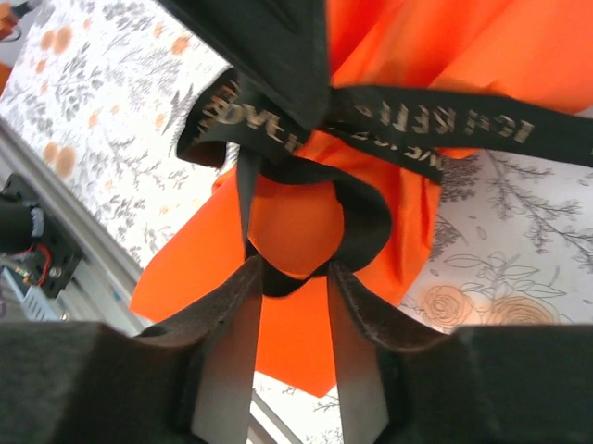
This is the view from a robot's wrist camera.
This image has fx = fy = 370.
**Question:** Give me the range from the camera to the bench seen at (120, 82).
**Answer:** 41.7 centimetres

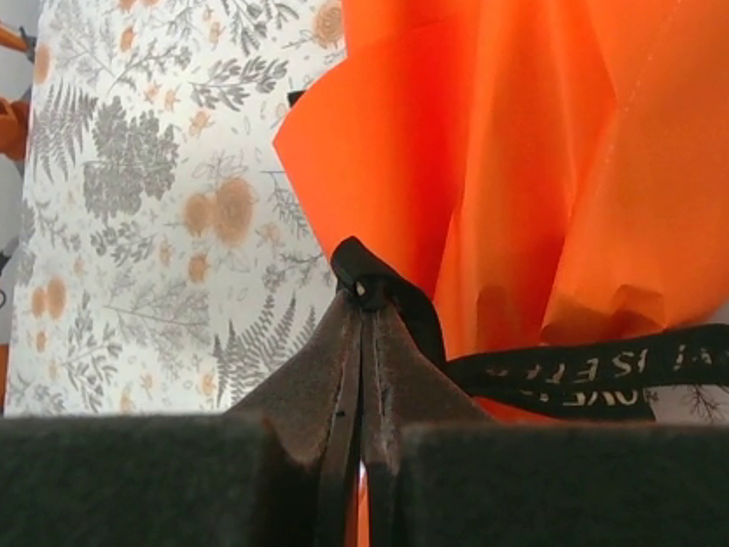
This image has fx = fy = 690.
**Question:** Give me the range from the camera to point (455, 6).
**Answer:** 30.6 centimetres

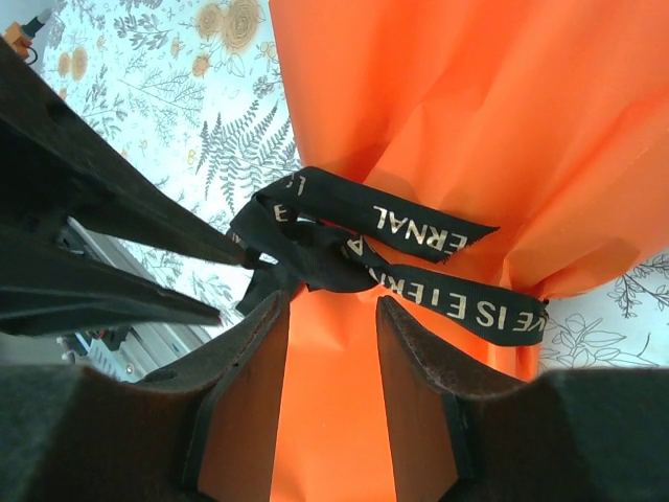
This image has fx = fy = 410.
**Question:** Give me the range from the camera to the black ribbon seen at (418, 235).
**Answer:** 18.7 centimetres

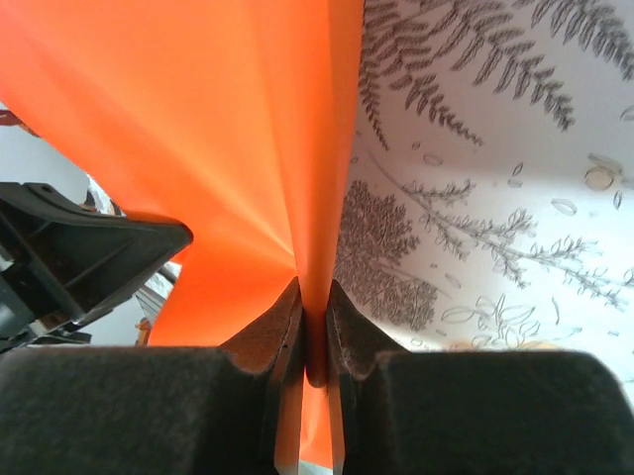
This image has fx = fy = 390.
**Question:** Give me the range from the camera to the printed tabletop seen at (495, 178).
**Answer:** 14.6 centimetres

